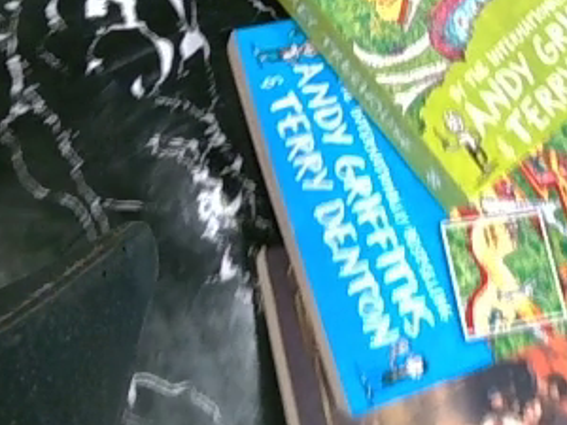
Prompt: For point (356, 363) and point (172, 250), which is farther from the camera?
Response: point (172, 250)

Prompt: If I'm looking through this camera, how far away is point (358, 223) in cm?
Response: 23.8 cm

Prompt: What's the distance to point (191, 350) from the camera position in cm?
Response: 27.2 cm

